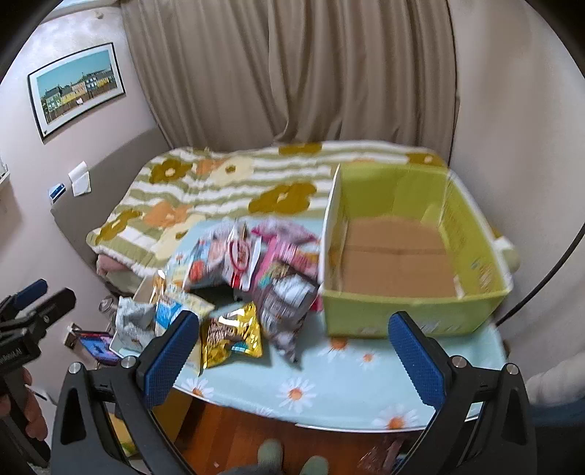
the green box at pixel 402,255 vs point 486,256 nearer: Point 486,256
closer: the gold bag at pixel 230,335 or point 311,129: The gold bag at pixel 230,335
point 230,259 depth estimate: 13.4 inches
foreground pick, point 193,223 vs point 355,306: Point 355,306
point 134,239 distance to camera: 31.7 inches
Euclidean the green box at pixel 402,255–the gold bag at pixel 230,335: 13.0 inches
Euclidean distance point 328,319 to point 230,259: 6.8 inches
